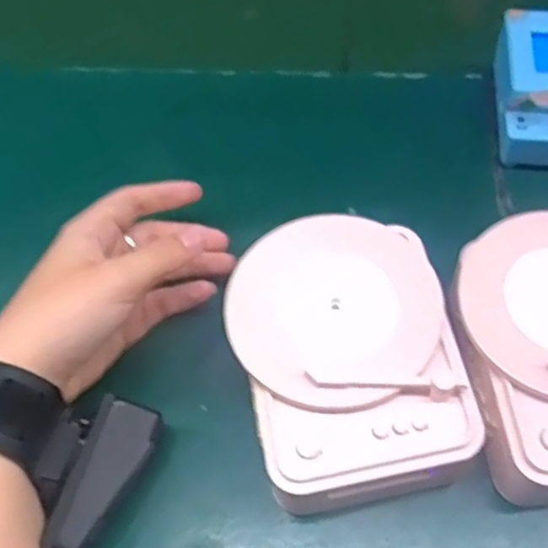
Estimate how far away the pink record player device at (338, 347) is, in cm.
32.3
